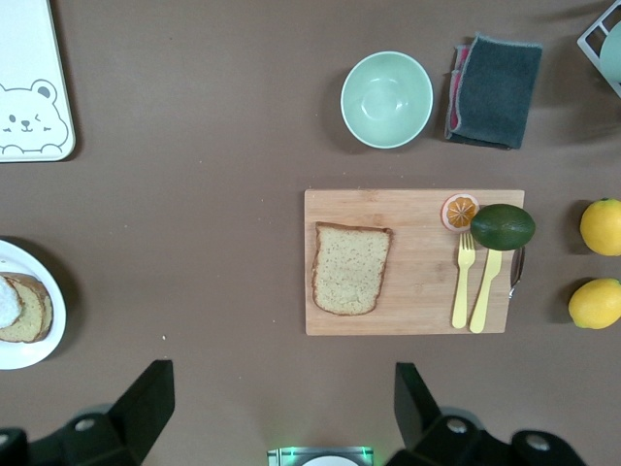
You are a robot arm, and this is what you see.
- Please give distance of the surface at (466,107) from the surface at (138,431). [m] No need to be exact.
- 0.53 m
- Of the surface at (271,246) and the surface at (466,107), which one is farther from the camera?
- the surface at (271,246)
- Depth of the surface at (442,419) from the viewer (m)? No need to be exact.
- 0.11 m
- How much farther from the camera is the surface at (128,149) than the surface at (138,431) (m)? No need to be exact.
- 0.43 m
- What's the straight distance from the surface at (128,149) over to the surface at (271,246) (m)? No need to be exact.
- 0.25 m
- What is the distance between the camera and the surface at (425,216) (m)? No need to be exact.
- 0.56 m
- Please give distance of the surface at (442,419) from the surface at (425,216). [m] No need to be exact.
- 0.48 m
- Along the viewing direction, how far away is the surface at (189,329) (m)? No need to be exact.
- 0.62 m
